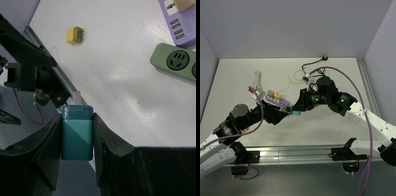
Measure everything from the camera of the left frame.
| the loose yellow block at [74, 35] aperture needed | 5 centimetres |
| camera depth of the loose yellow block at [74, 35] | 46 centimetres |
